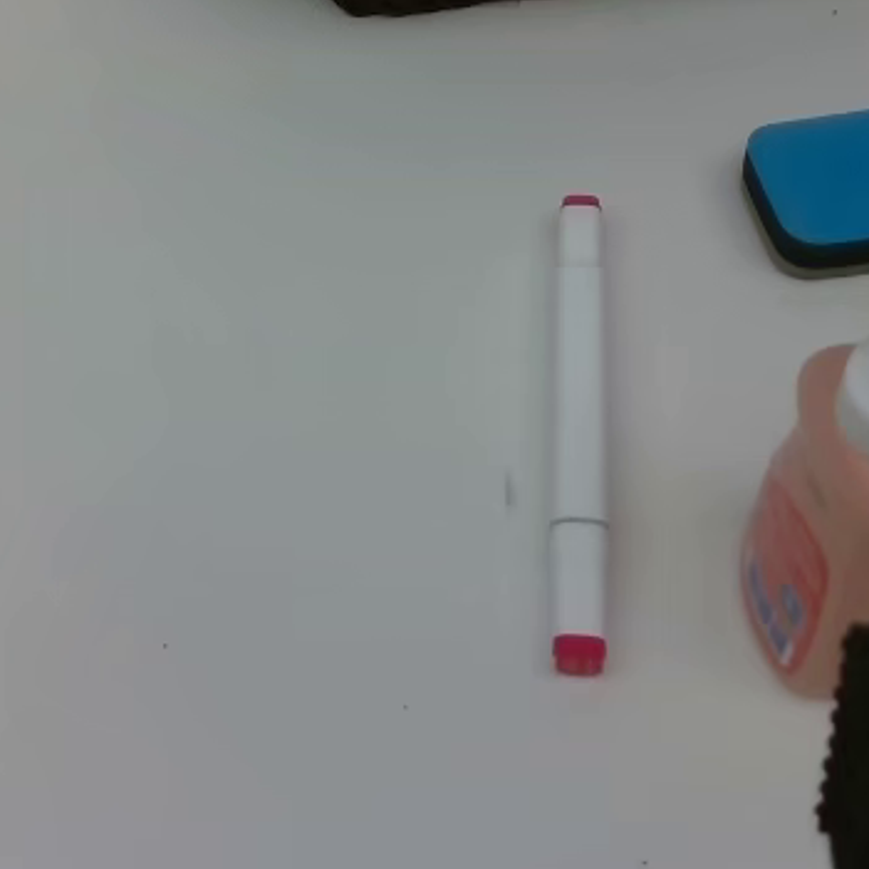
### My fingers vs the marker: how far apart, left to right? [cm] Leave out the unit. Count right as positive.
7.2

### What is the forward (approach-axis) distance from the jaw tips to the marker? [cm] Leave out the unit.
26.0

